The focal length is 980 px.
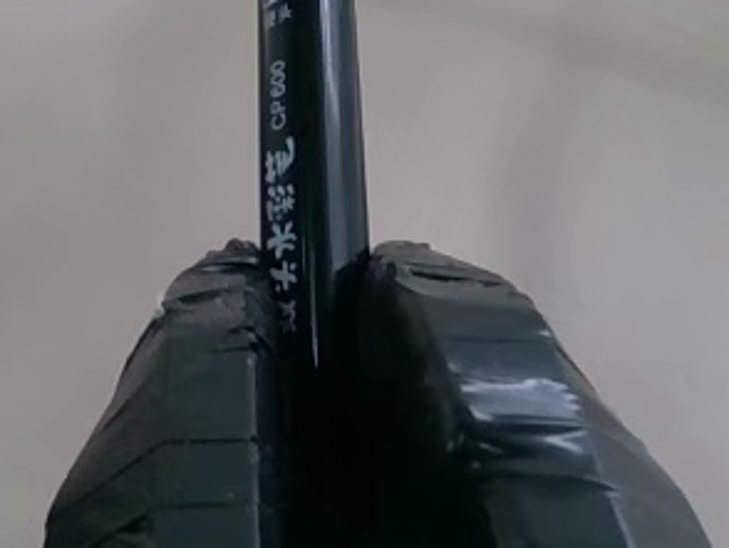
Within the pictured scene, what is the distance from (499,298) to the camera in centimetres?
8.1

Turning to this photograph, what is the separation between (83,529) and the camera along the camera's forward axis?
2.38 inches

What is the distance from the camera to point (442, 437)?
0.066m

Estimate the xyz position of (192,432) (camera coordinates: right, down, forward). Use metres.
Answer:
(-0.011, 0.010, 0.064)

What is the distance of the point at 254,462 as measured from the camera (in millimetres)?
61

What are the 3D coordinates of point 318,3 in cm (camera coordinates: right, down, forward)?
(-0.5, -2.9, 10.3)

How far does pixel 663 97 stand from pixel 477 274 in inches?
4.78

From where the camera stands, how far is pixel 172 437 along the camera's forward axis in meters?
0.063

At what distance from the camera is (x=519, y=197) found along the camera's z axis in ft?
0.589

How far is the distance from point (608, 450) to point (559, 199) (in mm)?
118

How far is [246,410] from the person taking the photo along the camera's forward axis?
0.065 m

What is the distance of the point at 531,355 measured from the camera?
0.072 m

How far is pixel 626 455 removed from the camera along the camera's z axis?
0.066 m

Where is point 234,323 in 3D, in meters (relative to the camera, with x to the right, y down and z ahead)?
(-0.010, 0.004, 0.077)
